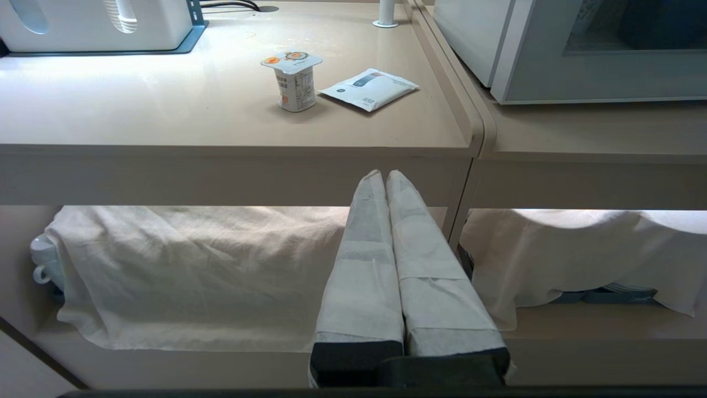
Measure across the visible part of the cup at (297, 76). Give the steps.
Actual span: about 7.5 cm
Endpoints: (287, 52), (311, 106)
Span in the image = sqrt((311 - 287)^2 + (106 - 52)^2) = 59 px
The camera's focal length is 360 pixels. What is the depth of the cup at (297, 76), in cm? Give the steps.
Depth = focal length * actual span / span in the image = 360 * 7.5 / 59 = 45.8 cm
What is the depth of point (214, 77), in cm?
56.4
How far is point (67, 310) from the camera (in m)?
0.768
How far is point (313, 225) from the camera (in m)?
0.730
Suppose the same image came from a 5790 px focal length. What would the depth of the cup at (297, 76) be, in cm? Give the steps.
Depth = focal length * actual span / span in the image = 5790 * 7.5 / 59 = 736.0 cm
